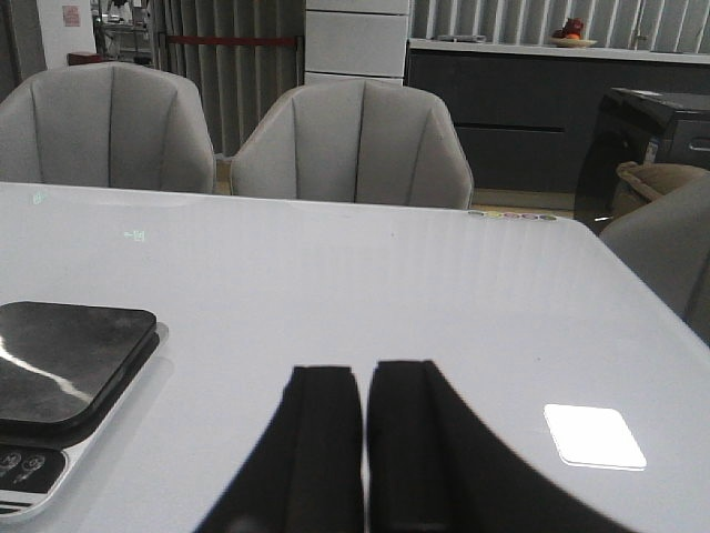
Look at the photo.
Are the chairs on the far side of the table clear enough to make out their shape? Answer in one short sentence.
Yes, the chairs are clear enough to make out their shape.

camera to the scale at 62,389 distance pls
Seen from the camera, the scale at 62,389 lies at a depth of 35.9 centimetres.

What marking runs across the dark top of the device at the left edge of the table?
A pale, jagged streak

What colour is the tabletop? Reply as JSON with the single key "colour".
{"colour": "white"}

